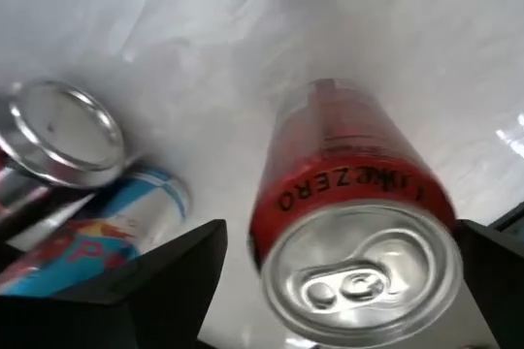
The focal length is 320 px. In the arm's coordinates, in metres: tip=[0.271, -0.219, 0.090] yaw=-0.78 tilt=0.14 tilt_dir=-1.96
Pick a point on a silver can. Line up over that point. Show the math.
Silver can: at (362, 270)
Spot straight below the gripper: (337, 232)
Offset right in the picture ≈ 0.003 m
Offset up in the picture ≈ 0.007 m, ignoring height (the point only appears below the landing spot because of the viewpoint)
Picture right, in the arm's axes = (cos(yaw), sin(yaw)) = (cos(-0.78), sin(-0.78)) = (0.711, -0.703)
Picture up, in the arm's axes = (-sin(yaw), cos(yaw)) = (0.703, 0.711)
Move = offset right × picture right + offset up × picture up = 0.003 × (0.711, -0.703) + 0.007 × (0.703, 0.711) = (0.007, 0.003) m
Target = tip + move = (0.271, -0.219) + (0.007, 0.003) = (0.278, -0.216) m
Distance to move = √(0.007² + 0.003²) = 0.008 m
Lined up before moving (within 0.02 m)? 0.008 < 0.02, so yes
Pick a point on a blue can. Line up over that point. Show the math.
Blue can: at (136, 211)
Spot straight below the gripper: (337, 232)
Offset right in the picture ≈ -0.098 m
Offset up in the picture ≈ -0.023 m, ignoring height (the point only appears above the landing spot because of the viewpoint)
Picture right, in the arm's axes = (cos(yaw), sin(yaw)) = (cos(-0.78), sin(-0.78)) = (0.711, -0.703)
Picture up, in the arm's axes = (-sin(yaw), cos(yaw)) = (0.703, 0.711)
Move = offset right × picture right + offset up × picture up = -0.098 × (0.711, -0.703) + (-0.023) × (0.703, 0.711) = (-0.086, 0.053) m
Target = tip + move = (0.271, -0.219) + (-0.086, 0.053) = (0.185, -0.166) m
Distance to move = √((-0.086)² + 0.053²) = 0.101 m
Lined up before moving (within 0.02 m)? 0.101 ≥ 0.02, so no
